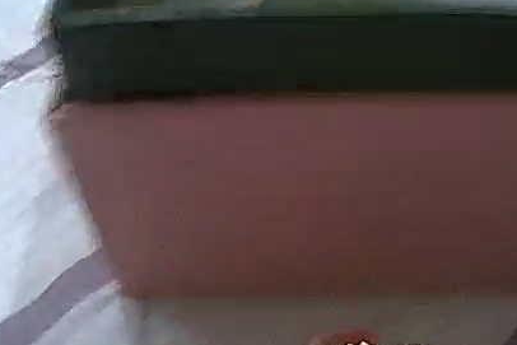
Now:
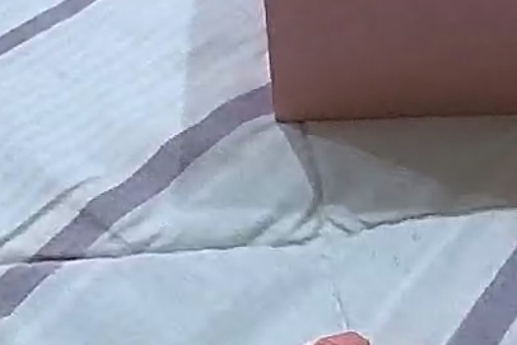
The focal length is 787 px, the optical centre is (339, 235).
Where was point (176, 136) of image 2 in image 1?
[2, 322]
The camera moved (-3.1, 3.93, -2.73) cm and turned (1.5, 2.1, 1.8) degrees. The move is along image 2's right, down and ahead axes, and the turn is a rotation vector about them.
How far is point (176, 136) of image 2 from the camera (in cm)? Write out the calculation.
Match in image 1: (2, 322)
Lens distortion: too large to triangulate
Depth: about 15.4 cm
